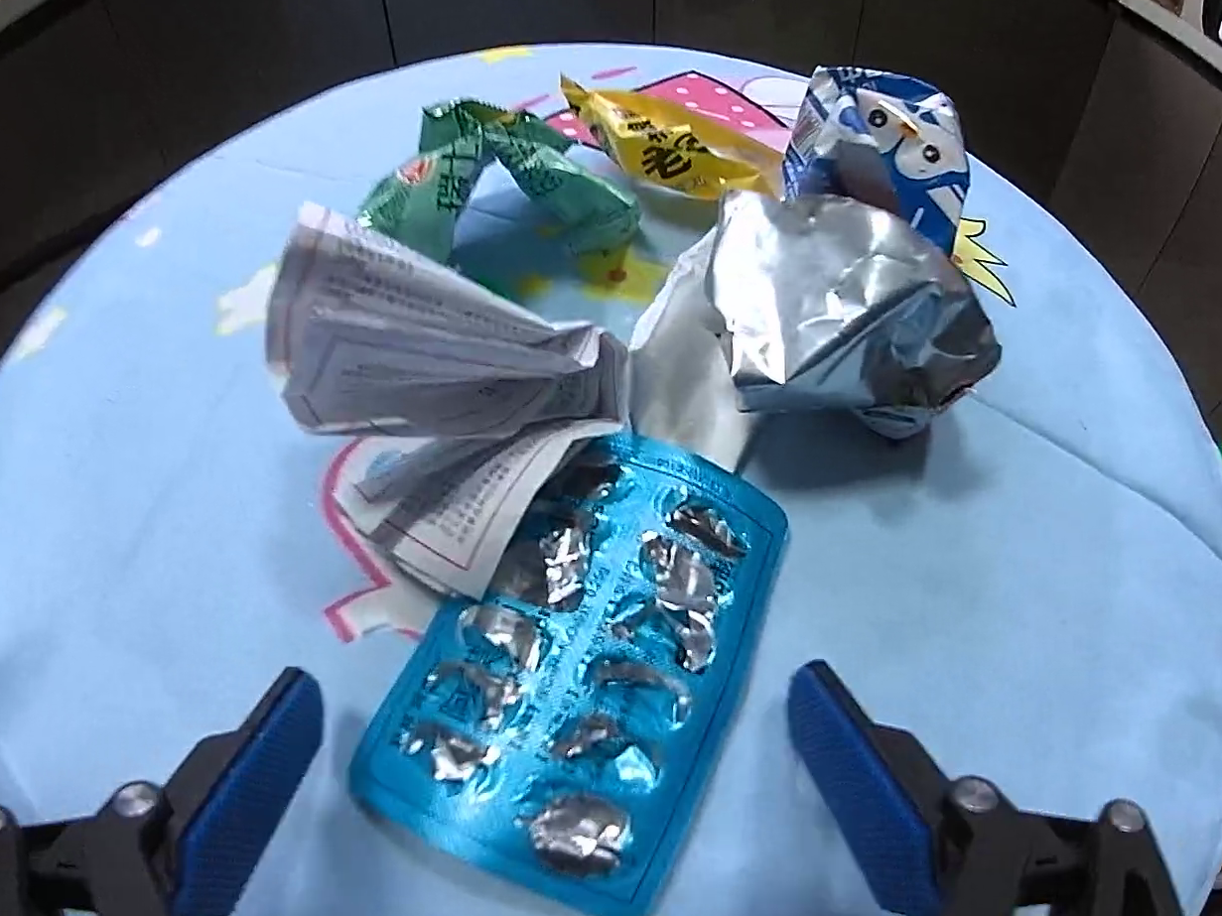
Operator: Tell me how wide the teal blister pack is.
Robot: 6.3 centimeters
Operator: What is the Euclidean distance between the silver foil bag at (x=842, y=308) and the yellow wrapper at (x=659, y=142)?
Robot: 10.5 centimeters
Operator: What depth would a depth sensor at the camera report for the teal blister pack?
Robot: 10.7 centimeters
